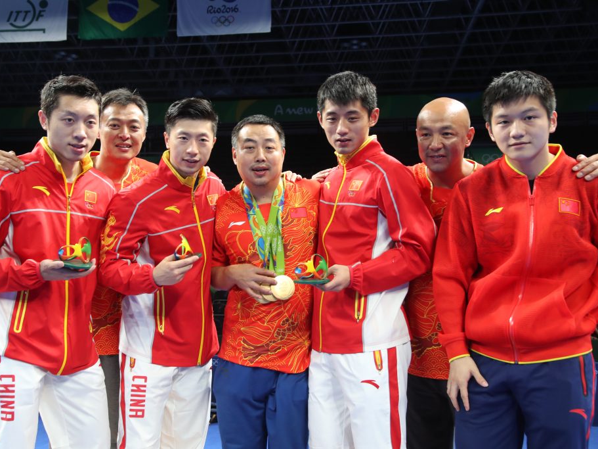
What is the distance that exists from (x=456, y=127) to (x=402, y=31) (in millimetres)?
14067

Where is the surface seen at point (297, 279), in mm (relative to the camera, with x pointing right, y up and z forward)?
(-10, -267, 2762)

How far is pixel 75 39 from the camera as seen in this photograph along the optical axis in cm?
1734

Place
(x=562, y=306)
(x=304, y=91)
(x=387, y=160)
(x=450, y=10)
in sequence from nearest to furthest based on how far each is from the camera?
1. (x=562, y=306)
2. (x=387, y=160)
3. (x=450, y=10)
4. (x=304, y=91)

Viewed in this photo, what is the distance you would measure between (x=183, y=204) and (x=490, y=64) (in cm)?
1679

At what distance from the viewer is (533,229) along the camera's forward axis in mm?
2543

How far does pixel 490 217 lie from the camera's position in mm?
2671

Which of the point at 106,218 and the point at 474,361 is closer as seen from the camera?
the point at 474,361

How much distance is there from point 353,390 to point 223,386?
738 millimetres

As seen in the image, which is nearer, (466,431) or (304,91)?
(466,431)

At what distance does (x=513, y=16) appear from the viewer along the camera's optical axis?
1533cm

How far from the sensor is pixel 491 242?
8.74 ft

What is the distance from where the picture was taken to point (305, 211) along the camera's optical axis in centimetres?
322

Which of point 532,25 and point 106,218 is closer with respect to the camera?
point 106,218

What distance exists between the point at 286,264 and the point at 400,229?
662mm

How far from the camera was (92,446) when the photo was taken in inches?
117

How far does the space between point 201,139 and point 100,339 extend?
1.41 m

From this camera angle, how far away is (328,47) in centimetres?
1680

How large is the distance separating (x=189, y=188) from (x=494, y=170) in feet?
5.49

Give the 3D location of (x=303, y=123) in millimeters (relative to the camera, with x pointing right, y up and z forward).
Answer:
(152, 3372, 18814)

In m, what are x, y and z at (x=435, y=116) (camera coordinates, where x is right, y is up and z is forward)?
(0.82, 0.65, 3.41)

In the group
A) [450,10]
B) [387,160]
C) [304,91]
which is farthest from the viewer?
[304,91]

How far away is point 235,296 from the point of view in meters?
3.20
